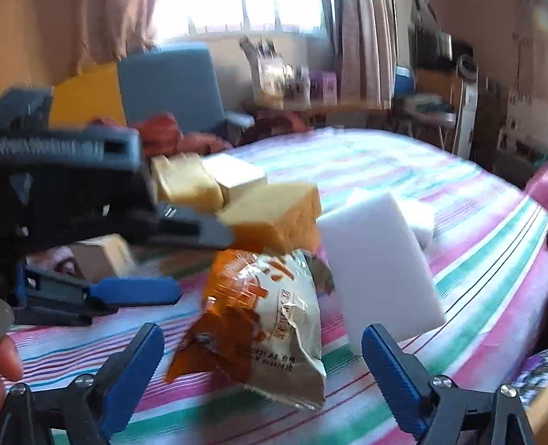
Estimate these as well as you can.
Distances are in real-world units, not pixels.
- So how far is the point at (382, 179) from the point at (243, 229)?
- approx. 0.275 m
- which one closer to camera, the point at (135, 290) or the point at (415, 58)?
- the point at (135, 290)
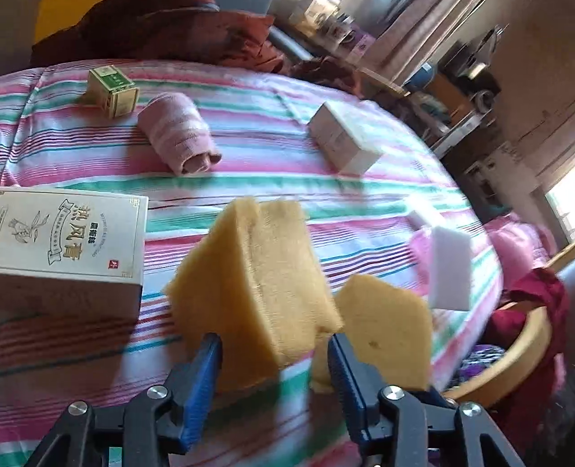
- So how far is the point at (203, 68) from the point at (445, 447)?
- approx. 0.464 m
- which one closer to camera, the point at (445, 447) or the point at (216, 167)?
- the point at (445, 447)
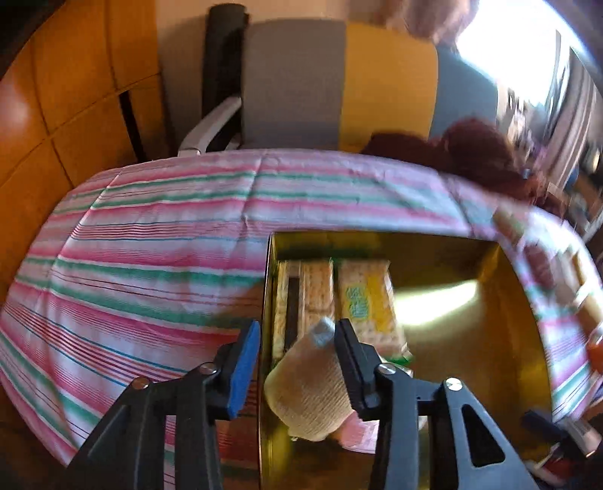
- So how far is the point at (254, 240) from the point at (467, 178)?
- approx. 0.468 m
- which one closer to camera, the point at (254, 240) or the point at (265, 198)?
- the point at (254, 240)
